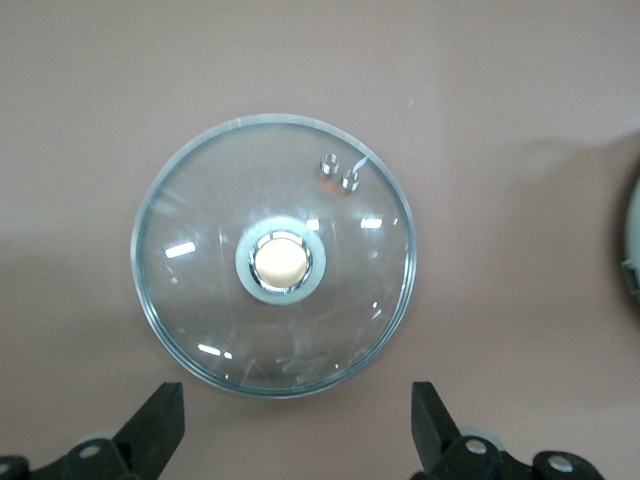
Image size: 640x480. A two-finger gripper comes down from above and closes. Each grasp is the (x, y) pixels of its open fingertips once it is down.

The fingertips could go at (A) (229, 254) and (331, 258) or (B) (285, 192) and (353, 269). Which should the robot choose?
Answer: A

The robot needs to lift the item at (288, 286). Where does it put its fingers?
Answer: [[247, 218], [313, 301]]

